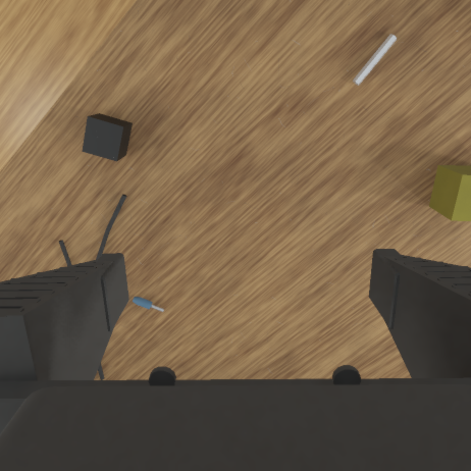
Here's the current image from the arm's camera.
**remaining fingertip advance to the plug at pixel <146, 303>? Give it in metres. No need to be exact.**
0.31 m

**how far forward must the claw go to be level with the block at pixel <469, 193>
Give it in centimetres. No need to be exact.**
27 cm

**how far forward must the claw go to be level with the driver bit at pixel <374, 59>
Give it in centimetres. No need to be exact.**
30 cm

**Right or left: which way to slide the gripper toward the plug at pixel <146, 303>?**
Left

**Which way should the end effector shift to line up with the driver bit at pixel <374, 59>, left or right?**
Right

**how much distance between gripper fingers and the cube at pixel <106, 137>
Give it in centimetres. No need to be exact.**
31 cm

